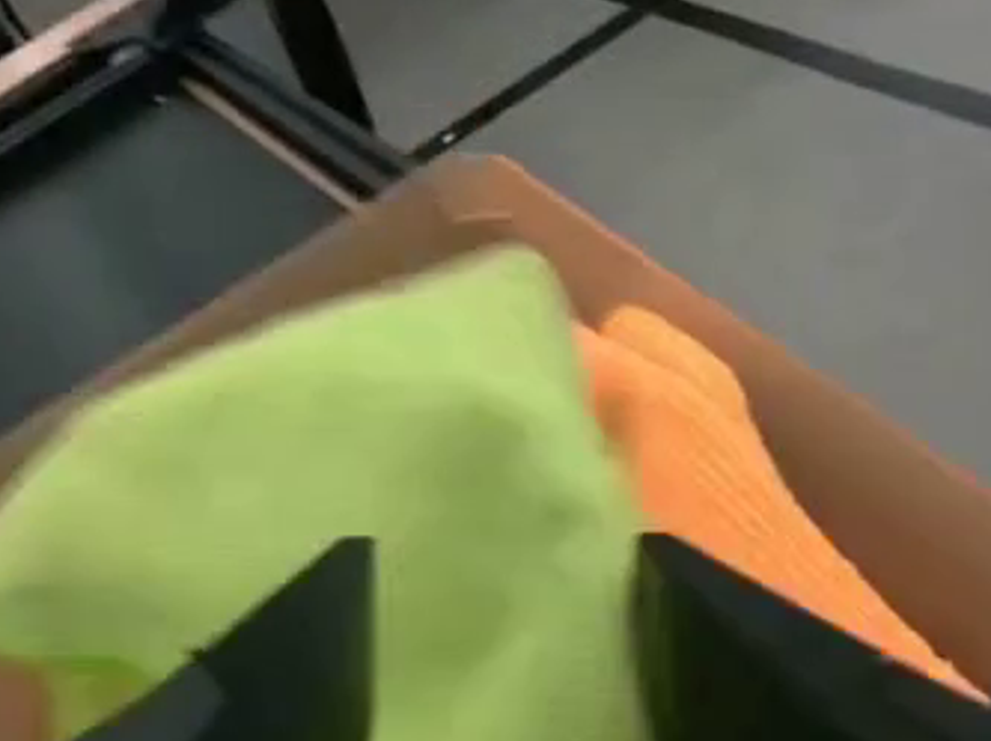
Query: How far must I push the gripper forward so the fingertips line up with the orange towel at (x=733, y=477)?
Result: 0.036m
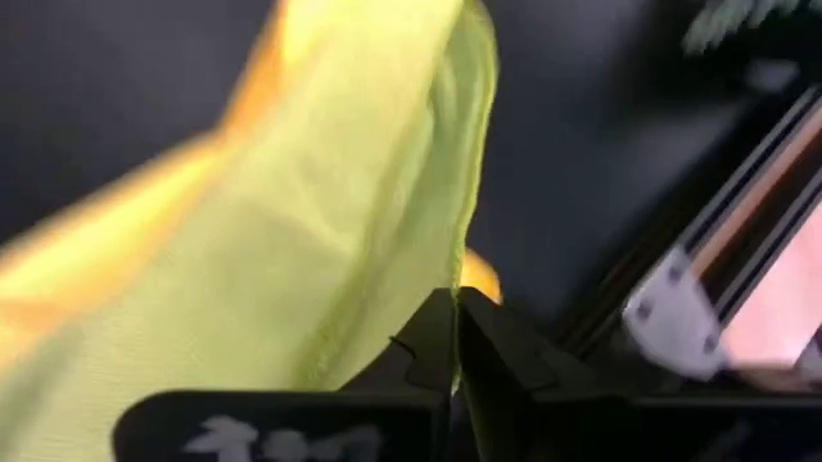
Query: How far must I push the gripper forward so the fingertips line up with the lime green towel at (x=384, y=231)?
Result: 0.062m
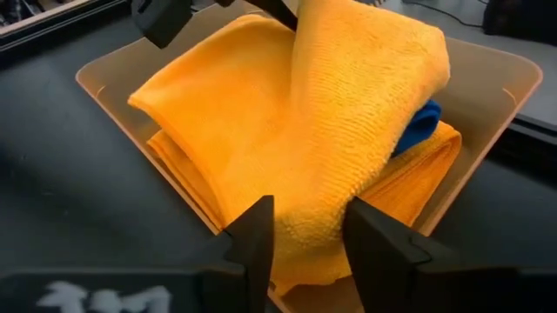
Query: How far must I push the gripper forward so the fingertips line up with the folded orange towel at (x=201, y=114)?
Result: 0.087m
